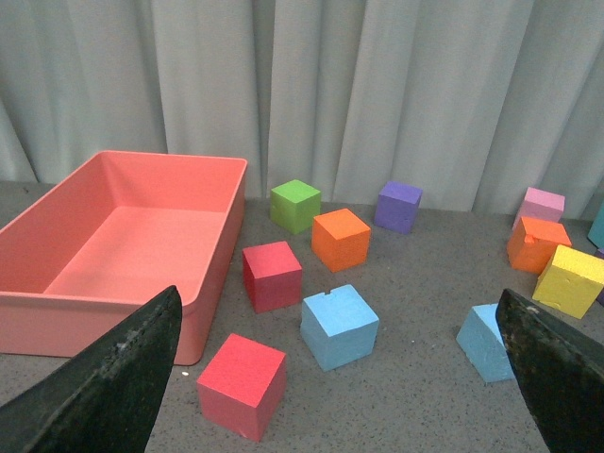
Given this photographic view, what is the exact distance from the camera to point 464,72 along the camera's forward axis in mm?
576

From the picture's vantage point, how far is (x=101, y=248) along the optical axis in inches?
21.91

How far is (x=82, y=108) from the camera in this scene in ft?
2.145

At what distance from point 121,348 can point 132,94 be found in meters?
0.649

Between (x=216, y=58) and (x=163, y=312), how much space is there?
57.9 cm

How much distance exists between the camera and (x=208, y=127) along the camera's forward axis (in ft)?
2.108

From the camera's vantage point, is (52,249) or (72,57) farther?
(72,57)

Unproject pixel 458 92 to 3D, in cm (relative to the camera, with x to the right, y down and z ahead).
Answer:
(24.8, -22.2, 59.2)

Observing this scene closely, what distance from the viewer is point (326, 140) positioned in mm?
658

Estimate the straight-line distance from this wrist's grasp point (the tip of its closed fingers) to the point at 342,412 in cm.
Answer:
31.2

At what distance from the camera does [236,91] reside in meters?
0.605

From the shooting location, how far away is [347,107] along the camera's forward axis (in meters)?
0.621

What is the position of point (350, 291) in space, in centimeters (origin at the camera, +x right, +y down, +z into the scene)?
(5.5, 6.7, 42.6)

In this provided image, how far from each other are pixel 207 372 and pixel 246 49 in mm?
468

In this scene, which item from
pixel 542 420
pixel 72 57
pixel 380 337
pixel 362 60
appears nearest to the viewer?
pixel 542 420

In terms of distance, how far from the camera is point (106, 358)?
70 mm

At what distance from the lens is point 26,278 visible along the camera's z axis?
447 millimetres

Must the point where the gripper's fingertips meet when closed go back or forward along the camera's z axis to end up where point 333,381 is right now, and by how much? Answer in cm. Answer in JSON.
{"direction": "forward", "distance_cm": 29.5}

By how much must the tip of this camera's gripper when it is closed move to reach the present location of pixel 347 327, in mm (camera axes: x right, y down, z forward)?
(37, 79, 280)

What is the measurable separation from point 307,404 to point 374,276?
22.5 cm

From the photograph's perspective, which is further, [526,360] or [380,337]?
[380,337]

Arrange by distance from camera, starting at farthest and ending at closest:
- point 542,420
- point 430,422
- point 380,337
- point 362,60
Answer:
point 362,60 → point 380,337 → point 430,422 → point 542,420

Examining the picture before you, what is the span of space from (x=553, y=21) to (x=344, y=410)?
0.611 metres

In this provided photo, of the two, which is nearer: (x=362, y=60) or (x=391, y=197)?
(x=362, y=60)

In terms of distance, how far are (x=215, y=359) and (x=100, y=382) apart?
0.294 m

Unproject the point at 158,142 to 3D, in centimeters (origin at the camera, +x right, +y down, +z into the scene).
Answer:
(-25.8, -16.2, 67.5)

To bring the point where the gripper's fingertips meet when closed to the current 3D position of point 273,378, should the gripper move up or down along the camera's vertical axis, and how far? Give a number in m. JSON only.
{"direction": "down", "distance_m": 0.110}
